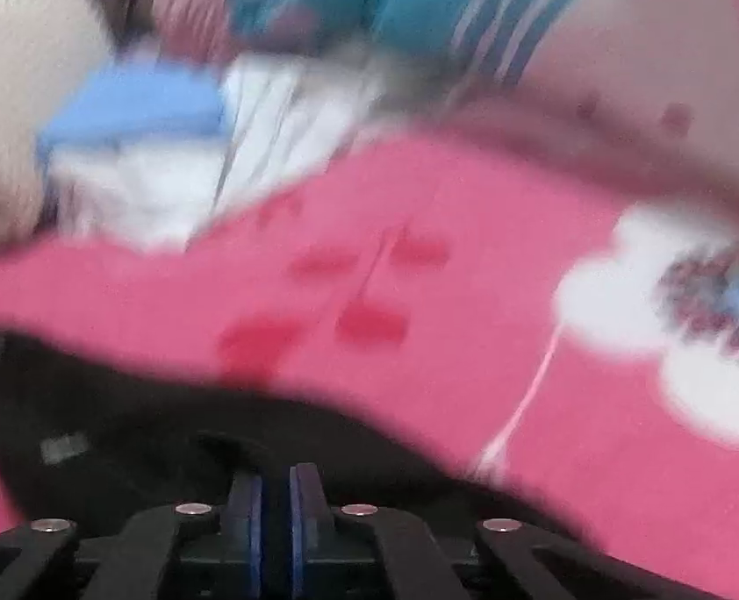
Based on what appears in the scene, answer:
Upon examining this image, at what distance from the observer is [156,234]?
49.5 cm

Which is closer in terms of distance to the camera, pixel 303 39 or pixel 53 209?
pixel 53 209

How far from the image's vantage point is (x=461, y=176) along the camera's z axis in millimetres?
533

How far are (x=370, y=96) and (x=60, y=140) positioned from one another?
0.328m

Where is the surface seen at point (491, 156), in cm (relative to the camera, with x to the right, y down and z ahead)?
(10.8, -12.5, 56.1)

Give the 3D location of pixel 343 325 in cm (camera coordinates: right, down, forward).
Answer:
(-1.5, 1.4, 37.5)

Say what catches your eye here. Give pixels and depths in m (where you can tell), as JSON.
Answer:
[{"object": "black garment", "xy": [107, 415]}, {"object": "pink flowered bed blanket", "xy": [458, 336], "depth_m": 0.360}]

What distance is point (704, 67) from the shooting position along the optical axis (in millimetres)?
369

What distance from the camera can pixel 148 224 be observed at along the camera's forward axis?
0.504 meters

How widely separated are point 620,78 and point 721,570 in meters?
0.343

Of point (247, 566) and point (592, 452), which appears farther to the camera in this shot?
point (592, 452)

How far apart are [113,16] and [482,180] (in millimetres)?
734

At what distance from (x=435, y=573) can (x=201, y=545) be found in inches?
1.36

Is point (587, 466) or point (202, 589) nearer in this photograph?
point (202, 589)

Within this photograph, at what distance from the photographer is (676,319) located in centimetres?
35.2

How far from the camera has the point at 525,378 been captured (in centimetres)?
32.5

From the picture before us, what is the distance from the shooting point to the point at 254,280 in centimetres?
42.5

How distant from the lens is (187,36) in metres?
0.856
